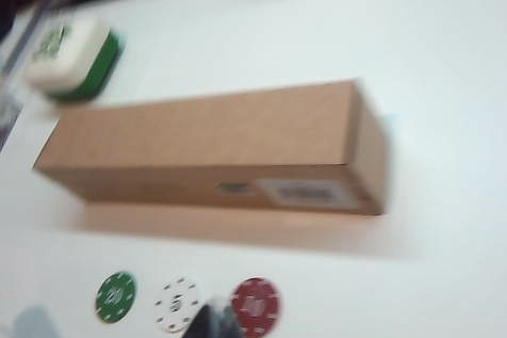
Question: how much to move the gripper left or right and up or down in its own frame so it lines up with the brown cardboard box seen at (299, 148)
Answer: right 29 mm / down 92 mm

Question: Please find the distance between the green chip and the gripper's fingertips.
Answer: 327 mm

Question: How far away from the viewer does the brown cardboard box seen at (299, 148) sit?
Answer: 301 mm

